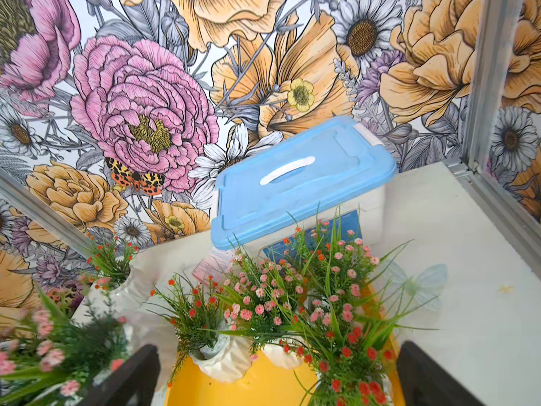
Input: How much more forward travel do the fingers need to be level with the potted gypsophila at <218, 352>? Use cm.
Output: It's 20.7 centimetres.
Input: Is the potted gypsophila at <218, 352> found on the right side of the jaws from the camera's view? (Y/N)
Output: N
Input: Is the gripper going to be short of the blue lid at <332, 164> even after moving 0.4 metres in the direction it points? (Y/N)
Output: N
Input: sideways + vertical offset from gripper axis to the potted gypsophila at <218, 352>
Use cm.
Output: You'd move 9.9 centimetres left and 28.8 centimetres down.
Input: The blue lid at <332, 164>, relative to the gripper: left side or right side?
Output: I'm going with right.
